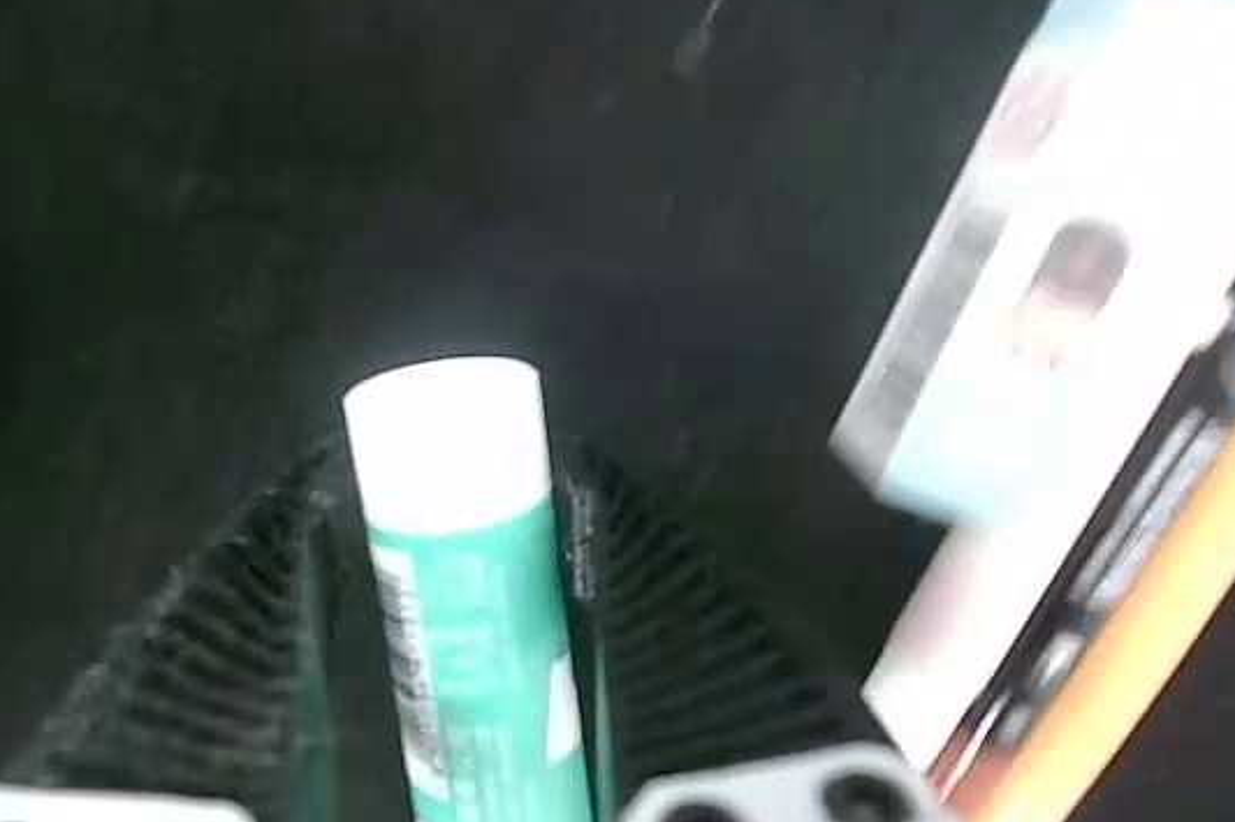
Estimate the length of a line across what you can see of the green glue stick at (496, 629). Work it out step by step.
True span ≈ 2.1 cm
Endpoints: (389, 643), (566, 621)
Apparent span = √((566 − 389)² + (643 − 621)²) = 178 px
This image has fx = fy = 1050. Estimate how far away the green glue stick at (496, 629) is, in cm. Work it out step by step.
Distance from the camera = focal length × true span ÷ apparent span = 1050 × 2.1 ÷ 178 = 12.4 cm
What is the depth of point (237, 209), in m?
0.119
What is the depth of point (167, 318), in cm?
12.3
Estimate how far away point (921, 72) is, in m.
0.116
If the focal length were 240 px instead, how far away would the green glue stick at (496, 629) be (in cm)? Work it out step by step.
Distance from the camera = focal length × true span ÷ apparent span = 240 × 2.1 ÷ 178 = 2.8 cm
